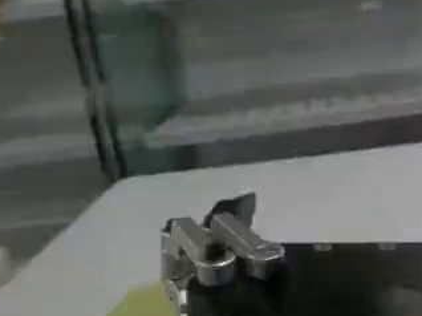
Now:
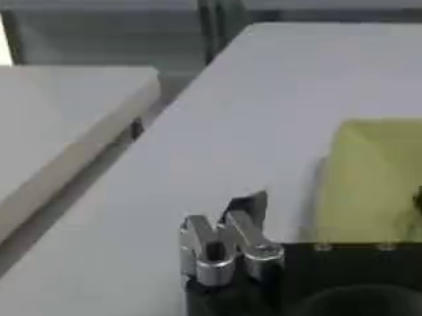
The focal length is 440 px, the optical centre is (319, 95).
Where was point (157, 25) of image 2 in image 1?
[70, 170]
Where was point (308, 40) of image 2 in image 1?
[166, 190]
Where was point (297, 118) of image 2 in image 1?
[118, 283]
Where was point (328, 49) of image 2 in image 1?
[180, 199]
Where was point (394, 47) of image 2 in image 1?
[240, 188]
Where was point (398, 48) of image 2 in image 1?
[243, 189]
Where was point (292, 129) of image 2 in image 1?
[108, 295]
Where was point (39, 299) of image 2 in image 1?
out of view
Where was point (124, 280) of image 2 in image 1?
out of view
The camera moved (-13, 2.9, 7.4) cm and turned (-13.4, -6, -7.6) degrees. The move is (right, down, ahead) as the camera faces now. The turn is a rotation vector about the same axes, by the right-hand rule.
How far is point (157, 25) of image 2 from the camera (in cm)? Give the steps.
Match in image 1: (70, 170)
Lens distortion: small
Corrected for the turn = (70, 170) rotated by (13.4, 6, 7.6) degrees = (128, 37)
Disparity in x = 128 - 157 = -29 px
Pixels from centre = 128 - 319 = -191 px
Depth = (focal length * move right - pixels from centre * move ahead) / disparity = (440 * (-13) - (-191) * 7.4) / (-29) = (-5720 - (-1413.4)) / (-29) = -4306.6 / (-29) = 148.5 cm
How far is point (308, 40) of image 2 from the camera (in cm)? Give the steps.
Match in image 1: (166, 190)
Lens distortion: small
Corrected for the turn = (166, 190) rotated by (13.4, 6, 7.6) degrees = (214, 68)
Disparity in x = 214 - 308 = -94 px
Pixels from centre = 214 - 319 = -105 px
Depth = (focal length * move right - pixels from centre * move ahead) / disparity = (440 * (-13) - (-105) * 7.4) / (-94) = (-5720 - (-777)) / (-94) = -4943 / (-94) = 52.6 cm
